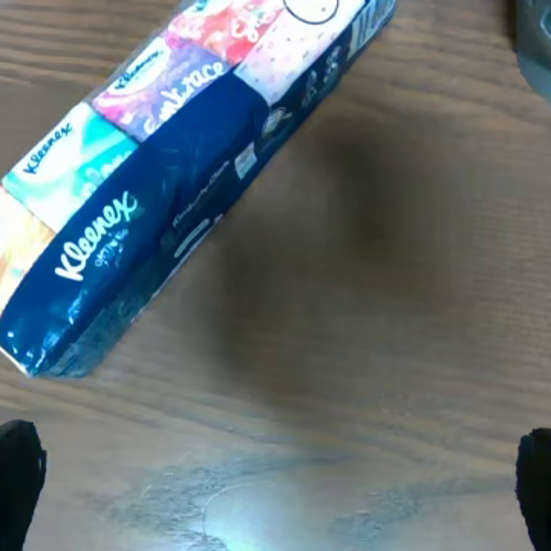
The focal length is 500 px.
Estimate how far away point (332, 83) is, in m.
0.279
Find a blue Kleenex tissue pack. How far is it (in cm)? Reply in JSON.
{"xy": [140, 201], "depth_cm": 21.5}
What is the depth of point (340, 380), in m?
0.251
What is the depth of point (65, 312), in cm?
21.0
